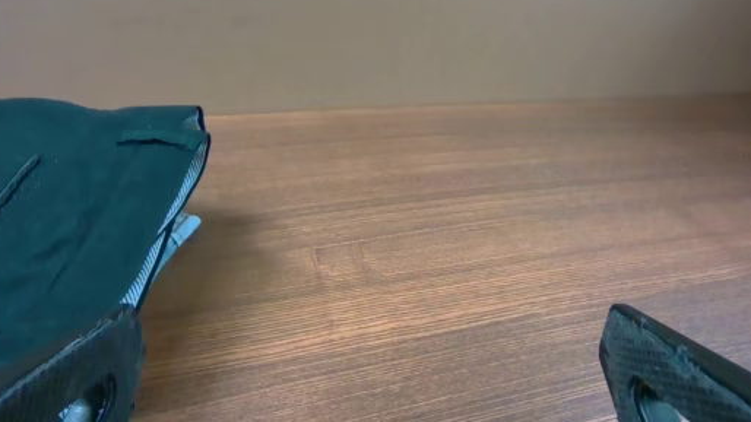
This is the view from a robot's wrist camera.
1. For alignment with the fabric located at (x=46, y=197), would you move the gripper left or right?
left
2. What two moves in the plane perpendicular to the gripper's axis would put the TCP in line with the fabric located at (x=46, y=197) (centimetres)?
18.8 cm left; 6.5 cm down
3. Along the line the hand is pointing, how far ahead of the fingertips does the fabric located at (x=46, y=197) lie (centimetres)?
16.0 cm
